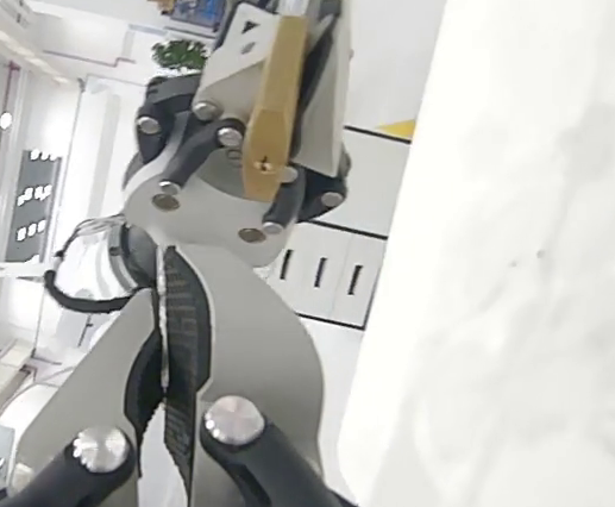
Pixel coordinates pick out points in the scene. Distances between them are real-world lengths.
The estimated distance from pixel (x=516, y=195) to pixel (x=138, y=57) is 645.5 centimetres.
Along the camera's viewing axis, pixel (x=88, y=176) is 601.7 centimetres out.
Pixel (x=516, y=195) appears at a camera distance of 41.0 centimetres.
The distance between the lens and pixel (x=269, y=48) is 16.6 centimetres.
Pixel (x=277, y=487) and pixel (x=594, y=4) sit about 38.3 centimetres from each other.
